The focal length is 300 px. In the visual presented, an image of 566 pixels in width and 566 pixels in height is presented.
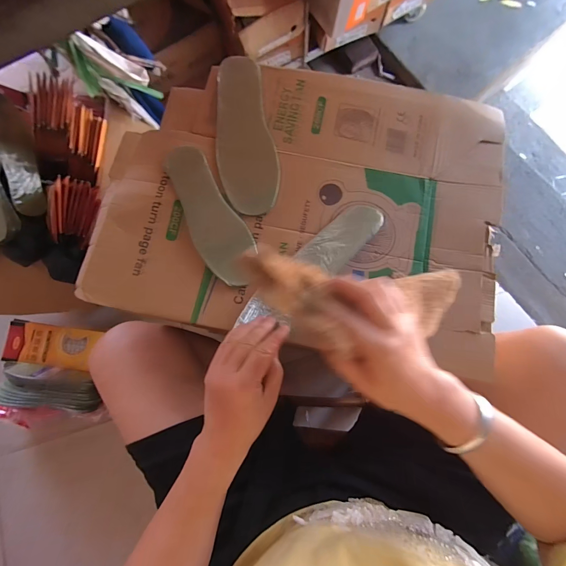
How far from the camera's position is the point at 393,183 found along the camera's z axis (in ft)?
1.458

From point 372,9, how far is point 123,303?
3.181 feet

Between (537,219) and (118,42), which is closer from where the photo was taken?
(118,42)

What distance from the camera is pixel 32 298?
0.784 metres

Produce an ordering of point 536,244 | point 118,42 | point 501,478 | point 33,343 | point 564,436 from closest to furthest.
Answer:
point 501,478 → point 564,436 → point 118,42 → point 33,343 → point 536,244

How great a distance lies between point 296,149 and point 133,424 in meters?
0.478

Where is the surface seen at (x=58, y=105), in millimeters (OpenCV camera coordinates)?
(-430, -340, 578)

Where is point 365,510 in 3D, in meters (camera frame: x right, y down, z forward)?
(0.080, 0.220, 0.293)

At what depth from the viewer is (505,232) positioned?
0.982 m

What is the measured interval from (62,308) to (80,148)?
1.551 feet

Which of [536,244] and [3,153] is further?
[536,244]

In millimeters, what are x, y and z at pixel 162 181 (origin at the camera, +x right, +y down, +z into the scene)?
(-170, -144, 427)

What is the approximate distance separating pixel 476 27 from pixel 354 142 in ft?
3.265

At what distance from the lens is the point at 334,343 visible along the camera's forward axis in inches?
9.65

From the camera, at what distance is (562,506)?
0.823 feet

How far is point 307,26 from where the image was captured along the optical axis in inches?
31.76

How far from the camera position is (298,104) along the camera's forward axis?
0.462m

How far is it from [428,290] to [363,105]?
1.002 ft

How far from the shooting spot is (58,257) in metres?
0.578

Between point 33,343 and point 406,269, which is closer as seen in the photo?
point 406,269

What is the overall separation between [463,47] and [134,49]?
3.326ft

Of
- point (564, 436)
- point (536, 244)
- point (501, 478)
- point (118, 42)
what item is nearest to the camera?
point (501, 478)

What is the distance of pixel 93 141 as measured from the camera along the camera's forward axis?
0.647 metres
